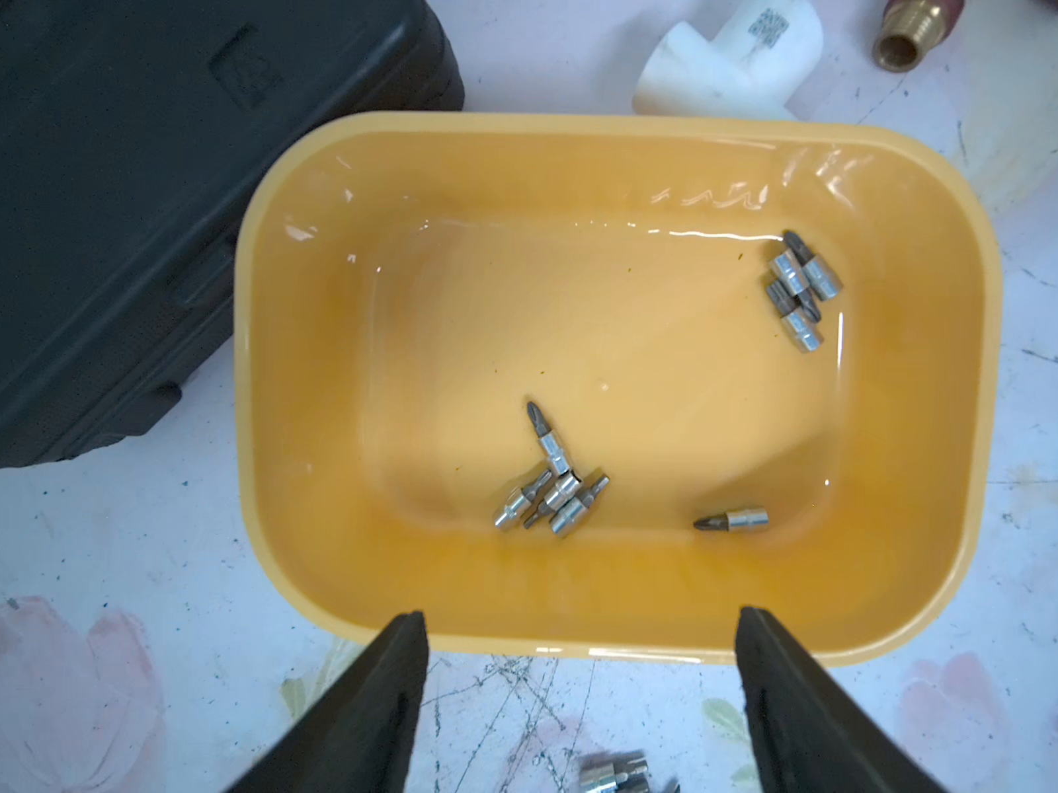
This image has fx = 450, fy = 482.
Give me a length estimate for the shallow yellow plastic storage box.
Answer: 24.3 centimeters
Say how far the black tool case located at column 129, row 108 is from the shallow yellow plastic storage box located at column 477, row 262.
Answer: 11.9 centimeters
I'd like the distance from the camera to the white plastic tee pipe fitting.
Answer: 16.4 centimeters
